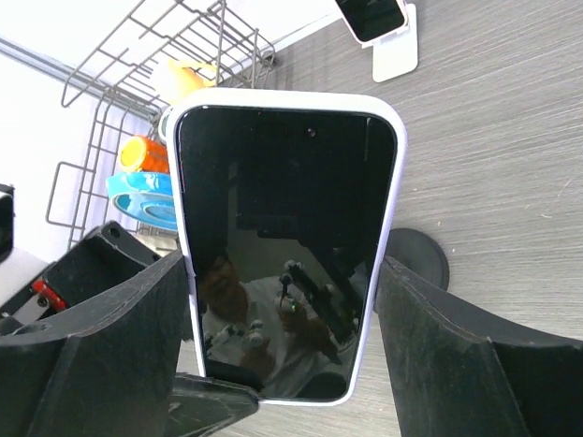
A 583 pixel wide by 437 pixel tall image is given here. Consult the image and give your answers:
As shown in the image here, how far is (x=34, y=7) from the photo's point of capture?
672 millimetres

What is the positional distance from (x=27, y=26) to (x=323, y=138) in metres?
0.886

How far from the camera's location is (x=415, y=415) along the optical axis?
0.326 ft

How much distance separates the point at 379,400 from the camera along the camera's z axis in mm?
431

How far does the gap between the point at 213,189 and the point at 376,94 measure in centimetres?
47.2

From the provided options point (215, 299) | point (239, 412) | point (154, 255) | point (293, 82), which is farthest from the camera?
point (293, 82)

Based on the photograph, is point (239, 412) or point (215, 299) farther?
point (239, 412)

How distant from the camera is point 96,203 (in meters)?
0.879

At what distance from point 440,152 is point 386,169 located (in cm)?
37.7

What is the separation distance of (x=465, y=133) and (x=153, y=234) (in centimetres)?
62.9

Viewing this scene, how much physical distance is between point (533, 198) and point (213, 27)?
1.946 ft

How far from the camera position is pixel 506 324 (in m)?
0.078

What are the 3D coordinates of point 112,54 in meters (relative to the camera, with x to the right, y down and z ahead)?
(-0.385, -0.352, 0.777)

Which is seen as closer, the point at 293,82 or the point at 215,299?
the point at 215,299

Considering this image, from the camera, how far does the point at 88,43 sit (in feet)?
2.490

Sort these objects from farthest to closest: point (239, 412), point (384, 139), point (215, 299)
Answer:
point (239, 412), point (215, 299), point (384, 139)

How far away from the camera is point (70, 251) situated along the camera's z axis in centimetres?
21.7

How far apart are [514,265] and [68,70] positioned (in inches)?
37.94

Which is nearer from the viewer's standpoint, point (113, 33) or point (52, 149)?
point (113, 33)

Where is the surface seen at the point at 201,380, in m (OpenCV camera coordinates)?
(-0.042, 0.075, 0.169)

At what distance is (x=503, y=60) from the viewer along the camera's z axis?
1.411 ft

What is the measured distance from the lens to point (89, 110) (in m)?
0.889

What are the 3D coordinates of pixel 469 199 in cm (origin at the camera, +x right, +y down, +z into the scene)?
(20.4, -2.2, 41.9)
